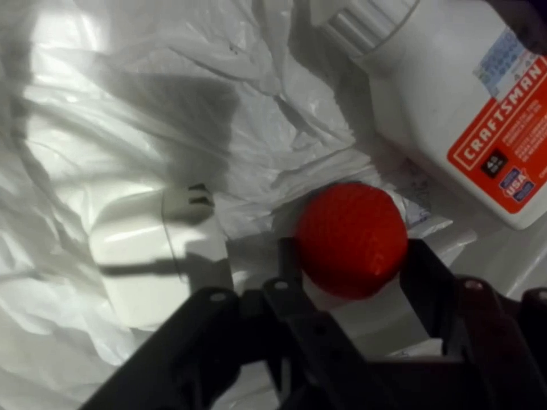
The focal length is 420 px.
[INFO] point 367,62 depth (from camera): 14.5 cm.
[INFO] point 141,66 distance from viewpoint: 14.1 cm.
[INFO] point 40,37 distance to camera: 13.0 cm.
